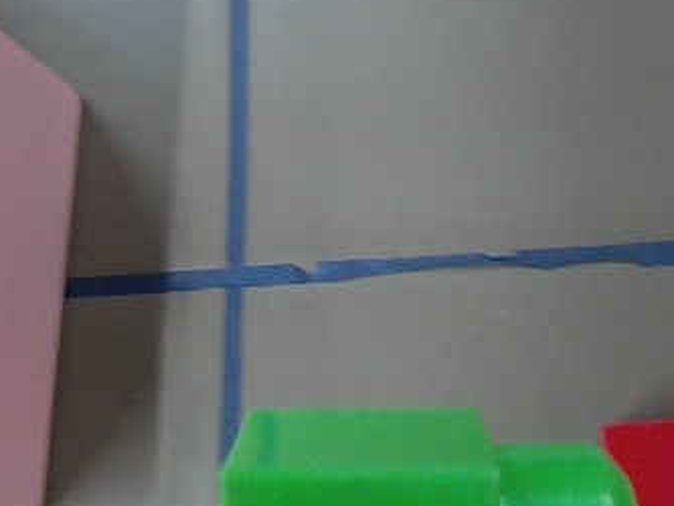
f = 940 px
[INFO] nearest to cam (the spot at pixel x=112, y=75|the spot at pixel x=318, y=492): spot at pixel x=318, y=492
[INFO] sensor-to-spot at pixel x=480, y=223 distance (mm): 399
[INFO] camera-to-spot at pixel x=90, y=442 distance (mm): 450
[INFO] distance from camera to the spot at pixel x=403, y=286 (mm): 406
